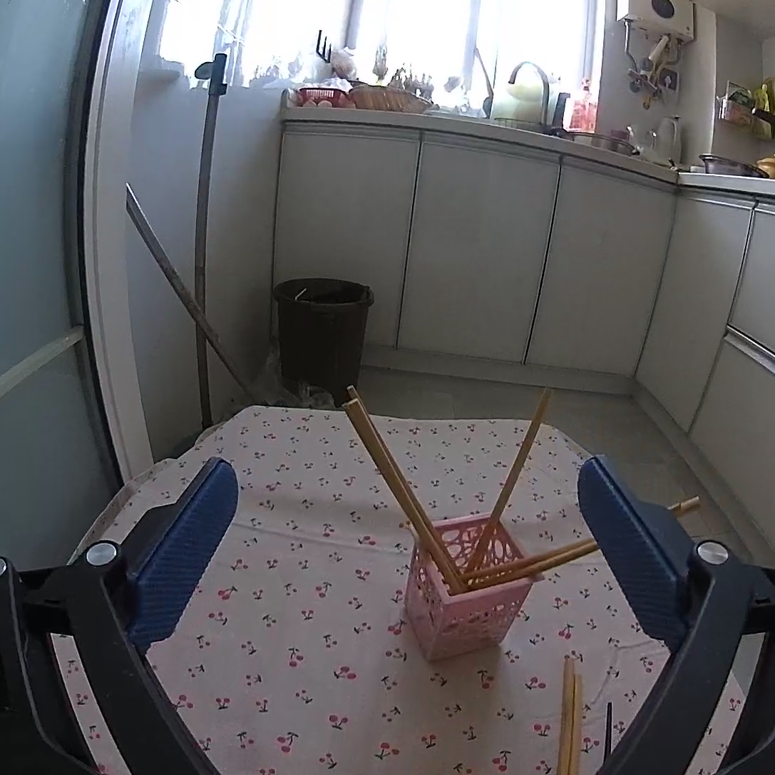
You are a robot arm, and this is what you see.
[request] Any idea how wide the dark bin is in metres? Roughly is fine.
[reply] 0.22
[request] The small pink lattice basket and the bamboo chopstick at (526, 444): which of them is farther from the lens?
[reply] bamboo chopstick
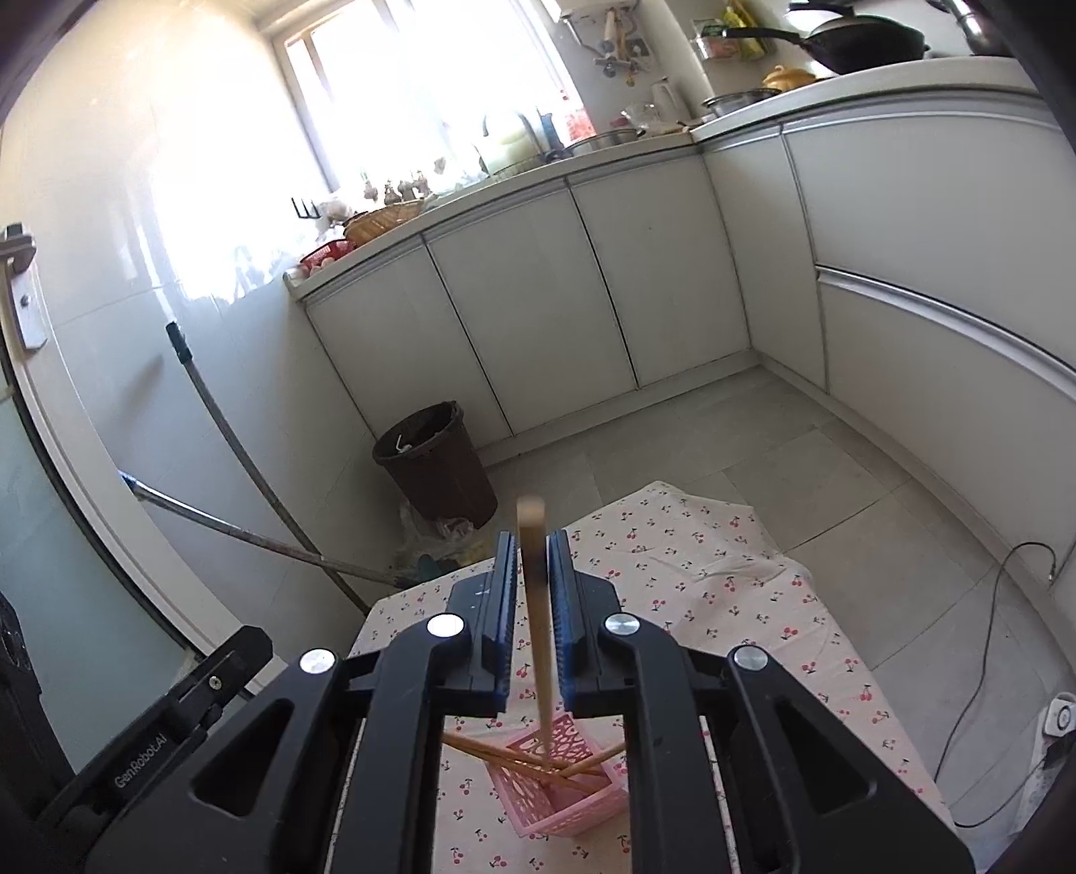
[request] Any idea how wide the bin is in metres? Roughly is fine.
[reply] 0.21
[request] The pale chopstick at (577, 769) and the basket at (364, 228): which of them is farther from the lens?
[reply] basket
